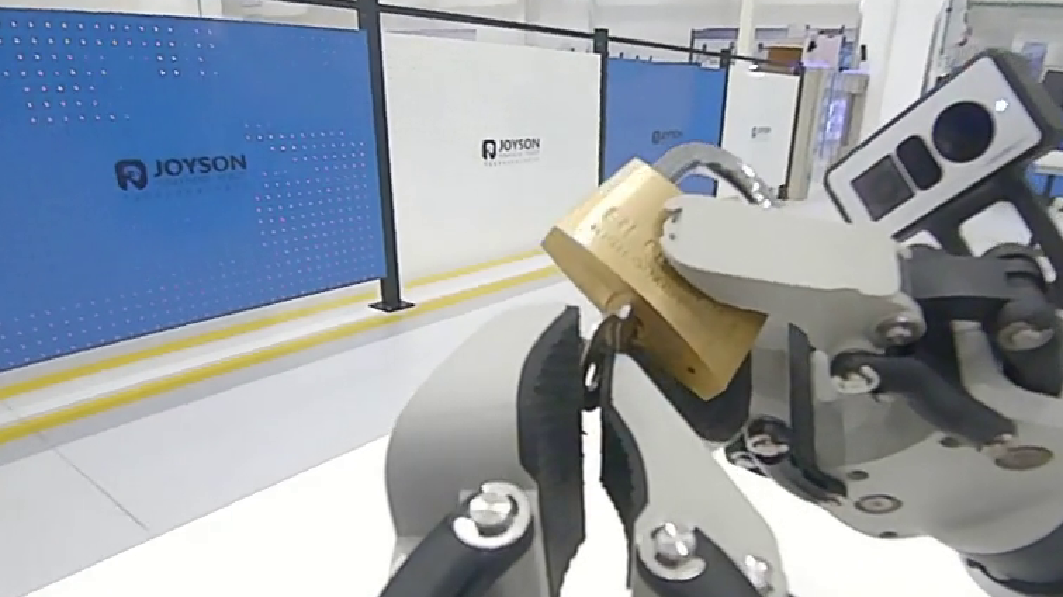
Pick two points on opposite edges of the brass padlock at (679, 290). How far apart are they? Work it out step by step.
Physical size ≈ 4.3 cm
Edge pixels: (587, 196), (744, 356)
Size in pixels = √((744 − 587)² + (356 − 196)²) = 224 px
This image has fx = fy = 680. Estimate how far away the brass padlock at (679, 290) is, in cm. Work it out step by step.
Distance from the camera = focal length × physical size / size in pixels = 680 × 4.3 / 224 = 13.1 cm
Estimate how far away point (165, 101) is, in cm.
192.2
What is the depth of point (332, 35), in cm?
229.0
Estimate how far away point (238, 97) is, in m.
2.09
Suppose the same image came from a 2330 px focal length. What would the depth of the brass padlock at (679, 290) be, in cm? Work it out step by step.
Distance from the camera = focal length × physical size / size in pixels = 2330 × 4.3 / 224 = 44.7 cm
